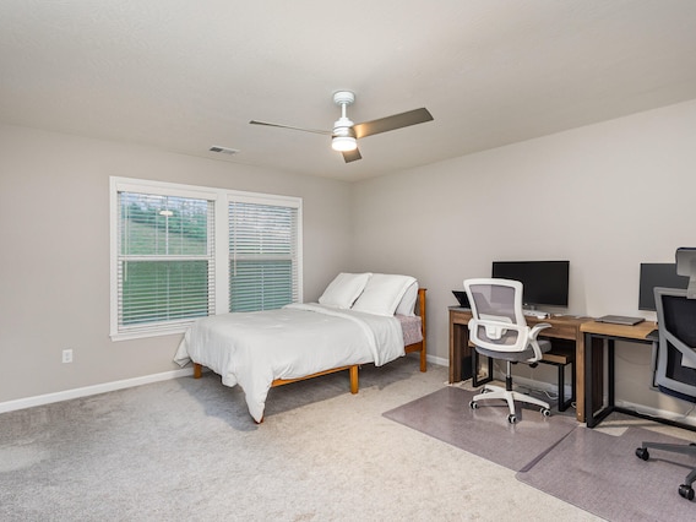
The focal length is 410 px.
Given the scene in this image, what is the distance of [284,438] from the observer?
9.45ft

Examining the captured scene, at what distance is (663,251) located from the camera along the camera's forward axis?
125 inches

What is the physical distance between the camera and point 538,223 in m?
3.94

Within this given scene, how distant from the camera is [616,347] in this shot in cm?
341

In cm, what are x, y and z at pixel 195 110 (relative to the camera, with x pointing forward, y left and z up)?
(315, 119, 117)

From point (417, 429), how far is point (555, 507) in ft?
3.59

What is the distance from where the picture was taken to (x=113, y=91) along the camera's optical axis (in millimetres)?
2781

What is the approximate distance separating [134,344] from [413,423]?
112 inches

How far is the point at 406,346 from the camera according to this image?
4.38 m

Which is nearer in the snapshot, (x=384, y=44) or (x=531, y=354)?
(x=384, y=44)

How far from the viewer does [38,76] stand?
2555 millimetres

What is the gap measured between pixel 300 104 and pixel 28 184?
8.33 feet

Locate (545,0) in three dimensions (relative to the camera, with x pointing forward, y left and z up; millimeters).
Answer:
(1848, -899, 1182)

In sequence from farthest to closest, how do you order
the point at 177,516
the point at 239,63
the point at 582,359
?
the point at 582,359 > the point at 239,63 > the point at 177,516

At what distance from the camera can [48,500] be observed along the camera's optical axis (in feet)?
7.03

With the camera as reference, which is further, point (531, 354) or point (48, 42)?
point (531, 354)

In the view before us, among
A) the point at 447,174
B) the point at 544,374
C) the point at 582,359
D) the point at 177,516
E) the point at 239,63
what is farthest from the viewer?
the point at 447,174

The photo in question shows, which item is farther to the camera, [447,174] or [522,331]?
[447,174]

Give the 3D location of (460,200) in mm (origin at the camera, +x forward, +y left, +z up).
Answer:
(4617, -1275, 689)

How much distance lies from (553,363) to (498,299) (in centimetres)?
74

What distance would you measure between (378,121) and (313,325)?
1.90m

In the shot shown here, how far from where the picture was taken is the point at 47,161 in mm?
3603

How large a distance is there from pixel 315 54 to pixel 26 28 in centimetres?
146
